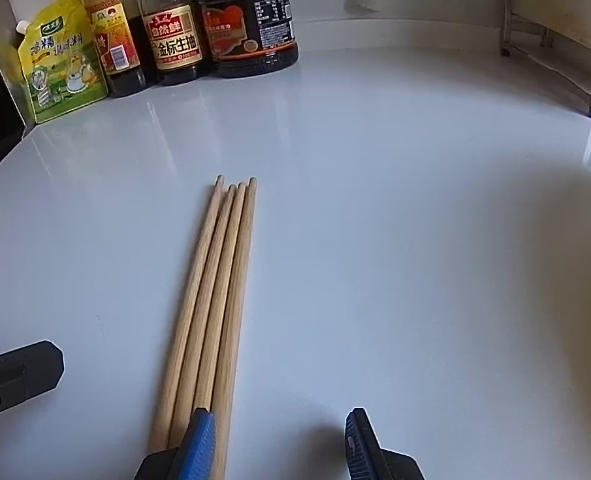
Q: I want to know how far pixel x=567, y=150 is from the camera. Measure in centimetres. A rough figure will do.
A: Around 25 cm.
Q: Tell me whether pixel x=204, y=74 is closer to the camera than pixel x=558, y=313.
A: no
Q: Compute the depth of pixel x=211, y=321 in camera coordinates. Measure in centimetres. A rough figure will do.
A: Roughly 16 cm from the viewpoint.
Q: Distance, pixel x=558, y=313 to pixel x=281, y=40? Measure in centimetres. A rough figure will do.
A: Close to 39 cm.
Q: I need to know which of pixel x=539, y=132 and pixel x=281, y=40 is farther from the camera.
A: Pixel x=281, y=40 is the farther one.
Q: How far back from the lens is pixel x=329, y=140? Measure in centimetres. A rough figure will do.
A: I'd estimate 27 cm.
